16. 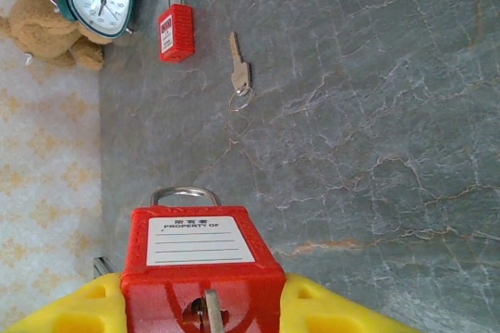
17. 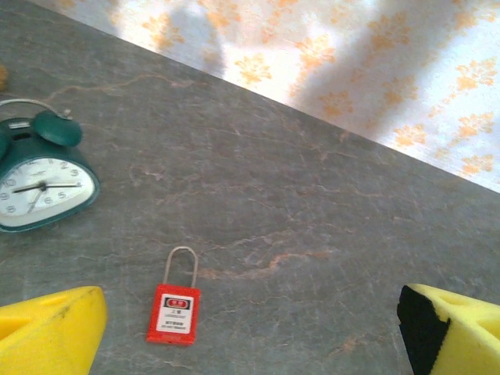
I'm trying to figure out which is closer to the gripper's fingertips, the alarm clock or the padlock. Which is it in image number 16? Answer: The padlock
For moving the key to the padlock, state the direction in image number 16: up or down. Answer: Up
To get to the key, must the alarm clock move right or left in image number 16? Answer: Right
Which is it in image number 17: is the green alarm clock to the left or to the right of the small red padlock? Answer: Left
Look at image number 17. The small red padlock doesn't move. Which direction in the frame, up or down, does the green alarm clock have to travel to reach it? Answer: Down
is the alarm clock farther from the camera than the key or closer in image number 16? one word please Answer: Farther
